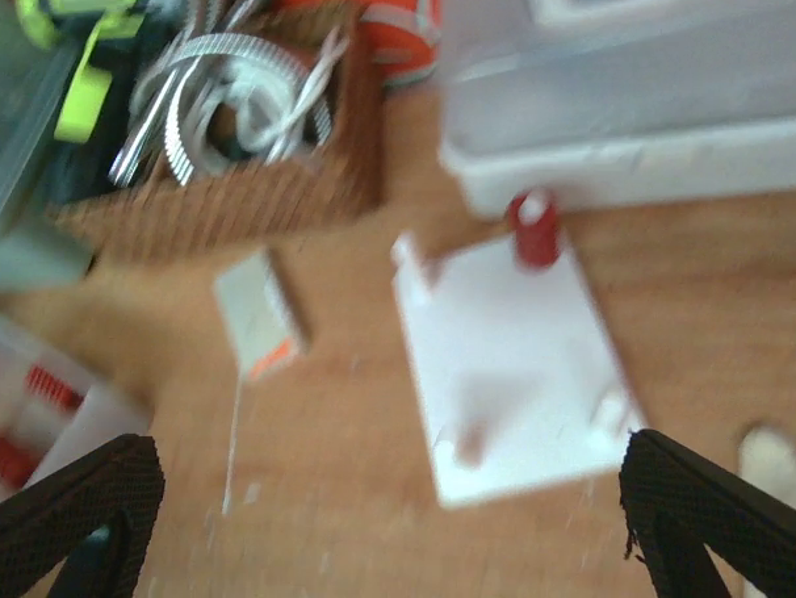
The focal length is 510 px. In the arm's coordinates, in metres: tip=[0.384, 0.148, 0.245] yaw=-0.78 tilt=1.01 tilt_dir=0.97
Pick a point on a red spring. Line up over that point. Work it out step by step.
Red spring: pixel (535, 228)
Spot straight below the gripper: (506, 534)
Gap right in the picture ≈ 0.040 m
Gap up in the picture ≈ 0.159 m
Picture right, in the arm's axes = (cos(yaw), sin(yaw)) = (cos(-0.78), sin(-0.78)) = (0.711, -0.703)
Picture up, in the arm's axes = (-sin(yaw), cos(yaw)) = (0.703, 0.711)
Move = gap right × picture right + gap up × picture up = 0.040 × (0.711, -0.703) + 0.159 × (0.703, 0.711) = (0.140, 0.085) m
New position = tip + move = (0.384, 0.148) + (0.140, 0.085) = (0.524, 0.233) m
Length of the move = √(0.140² + 0.085²) = 0.164 m
Already lined up (within 0.02 m)? 0.164 ≥ 0.02, so no
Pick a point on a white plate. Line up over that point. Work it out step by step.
White plate: pixel (511, 363)
Spot straight below the gripper: (506, 534)
Gap right in the picture ≈ 0.015 m
Gap up in the picture ≈ 0.095 m
Picture right, in the arm's axes = (cos(yaw), sin(yaw)) = (cos(-0.78), sin(-0.78)) = (0.711, -0.703)
Picture up, in the arm's axes = (-sin(yaw), cos(yaw)) = (0.703, 0.711)
Move = gap right × picture right + gap up × picture up = 0.015 × (0.711, -0.703) + 0.095 × (0.703, 0.711) = (0.077, 0.057) m
New position = tip + move = (0.384, 0.148) + (0.077, 0.057) = (0.461, 0.205) m
Length of the move = √(0.077² + 0.057²) = 0.096 m
Already lined up (within 0.02 m)? 0.096 ≥ 0.02, so no
